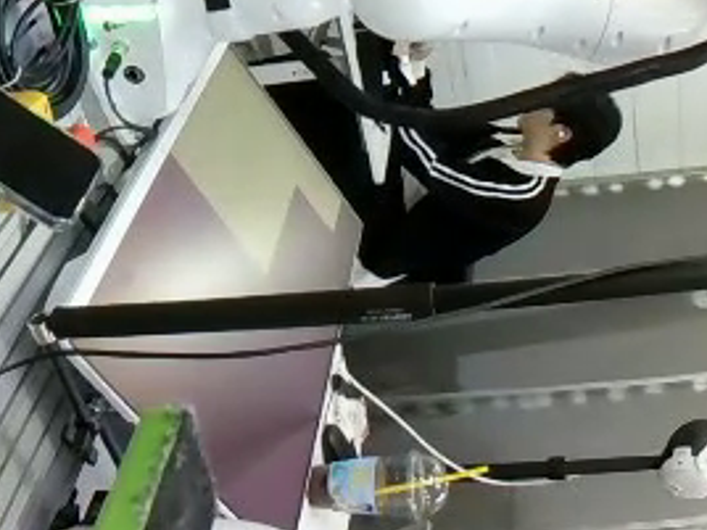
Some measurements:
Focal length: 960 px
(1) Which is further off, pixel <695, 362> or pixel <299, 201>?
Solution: pixel <695, 362>
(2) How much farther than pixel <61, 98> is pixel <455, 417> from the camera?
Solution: around 2.71 m
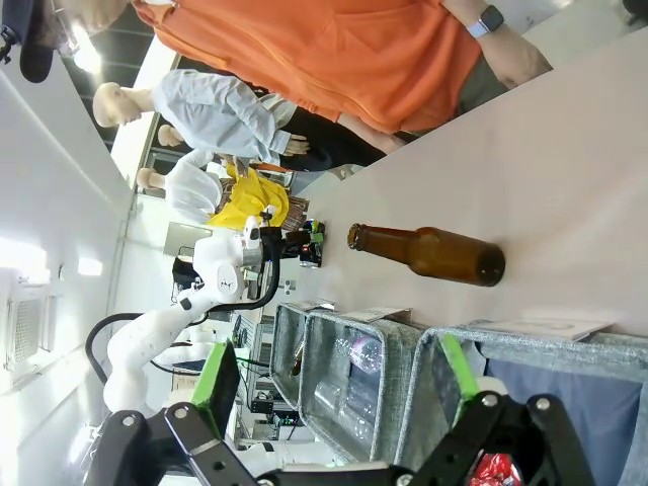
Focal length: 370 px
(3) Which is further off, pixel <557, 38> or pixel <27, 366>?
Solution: pixel <27, 366>
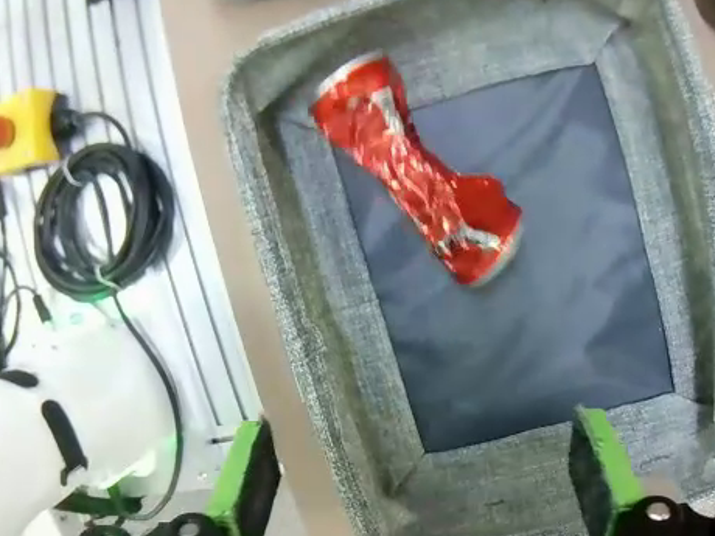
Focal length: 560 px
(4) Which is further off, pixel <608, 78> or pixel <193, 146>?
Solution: pixel <193, 146>
